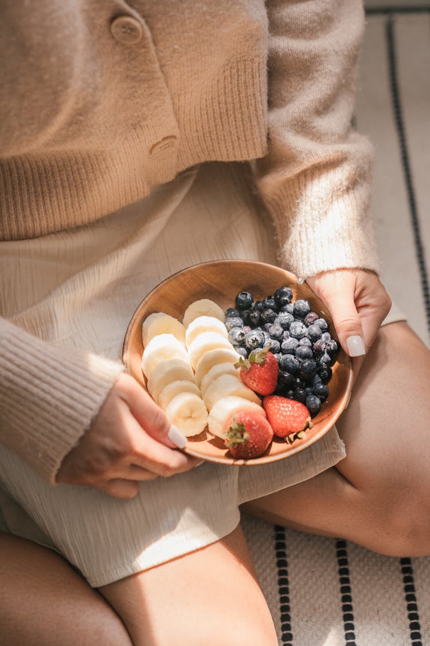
Operator: How far from the camera would you say the banana slice at 228,413 is? No need to be exact.
Robot: From the lens, the banana slice at 228,413 is about 71 centimeters away.
Operator: Distance of the strawberry at 247,434 from the lens? No need to be exact.
Robot: The distance from the camera to the strawberry at 247,434 is 69 centimeters.
Operator: Give me the range from the camera to the wooden bowl at 225,295. No need to be exact.
Robot: The depth of the wooden bowl at 225,295 is 81 centimeters.
